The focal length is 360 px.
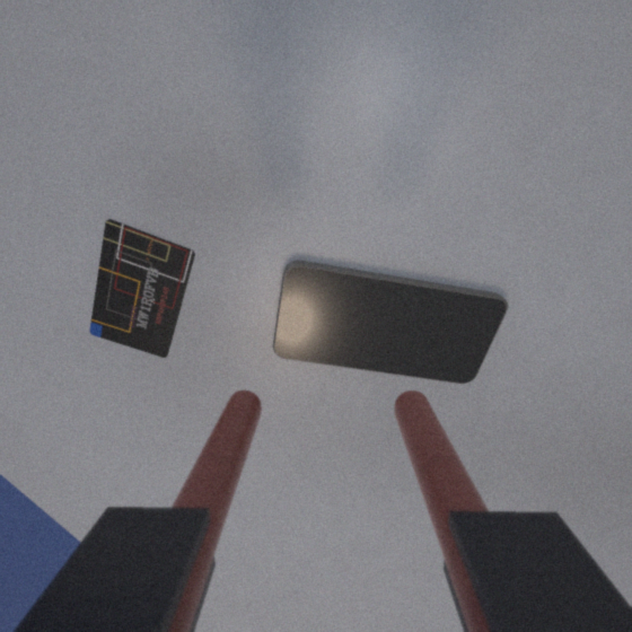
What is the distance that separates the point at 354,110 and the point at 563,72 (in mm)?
106

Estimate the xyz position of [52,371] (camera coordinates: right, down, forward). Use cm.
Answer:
(-19.4, 4.1, 26.4)

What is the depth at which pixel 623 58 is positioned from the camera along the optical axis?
0.583ft

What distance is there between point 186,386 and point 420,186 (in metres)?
0.21

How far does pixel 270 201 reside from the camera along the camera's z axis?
20.9cm

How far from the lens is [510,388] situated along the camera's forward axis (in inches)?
10.72

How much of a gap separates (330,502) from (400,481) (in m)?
0.07

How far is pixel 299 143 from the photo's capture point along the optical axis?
19.5 cm

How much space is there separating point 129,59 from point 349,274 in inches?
6.22

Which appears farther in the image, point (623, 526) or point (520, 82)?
point (623, 526)

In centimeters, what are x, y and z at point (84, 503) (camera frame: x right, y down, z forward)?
(-21.5, 17.4, 33.2)

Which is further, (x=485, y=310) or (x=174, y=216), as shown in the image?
(x=485, y=310)

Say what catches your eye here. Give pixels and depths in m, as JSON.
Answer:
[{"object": "phone", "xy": [385, 323], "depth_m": 0.237}, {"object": "card", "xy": [139, 288], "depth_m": 0.233}]

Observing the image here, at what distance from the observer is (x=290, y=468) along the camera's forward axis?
31.2 centimetres

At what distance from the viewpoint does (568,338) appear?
252mm

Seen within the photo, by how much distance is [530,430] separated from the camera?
0.29 metres

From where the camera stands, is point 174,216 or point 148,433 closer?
point 174,216

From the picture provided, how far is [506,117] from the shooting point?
190 millimetres
